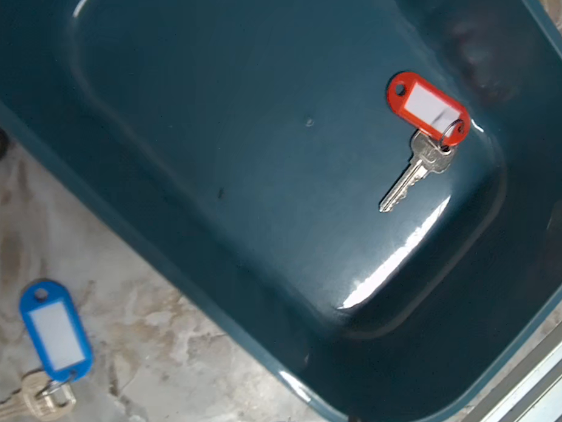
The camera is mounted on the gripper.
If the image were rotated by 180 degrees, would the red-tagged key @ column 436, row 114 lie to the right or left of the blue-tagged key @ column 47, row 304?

left

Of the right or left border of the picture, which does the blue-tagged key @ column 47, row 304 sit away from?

right

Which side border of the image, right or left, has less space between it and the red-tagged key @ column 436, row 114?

right

